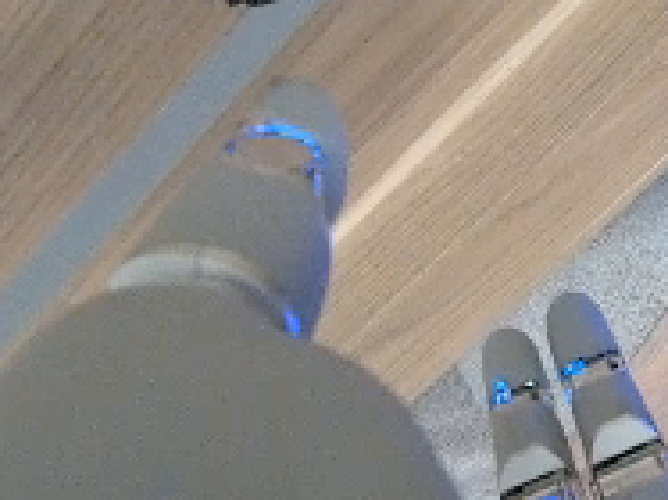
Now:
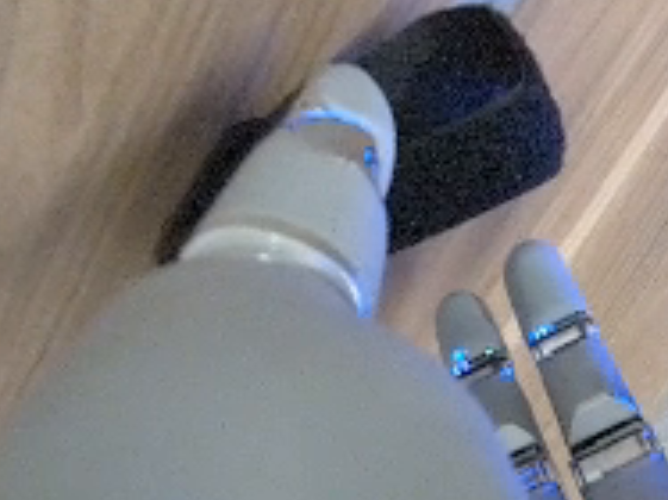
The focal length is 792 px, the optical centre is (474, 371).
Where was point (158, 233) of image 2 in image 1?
out of view
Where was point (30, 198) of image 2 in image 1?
out of view
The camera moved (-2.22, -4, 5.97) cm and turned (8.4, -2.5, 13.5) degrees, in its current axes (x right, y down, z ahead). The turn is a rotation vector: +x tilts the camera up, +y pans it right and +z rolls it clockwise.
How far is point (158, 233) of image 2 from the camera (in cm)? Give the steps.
In image 1: out of view, so can't triangulate
Estimated depth ≈ 17.5 cm
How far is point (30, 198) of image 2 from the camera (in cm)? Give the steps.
In image 1: out of view, so can't triangulate
Estimated depth ≈ 15.2 cm
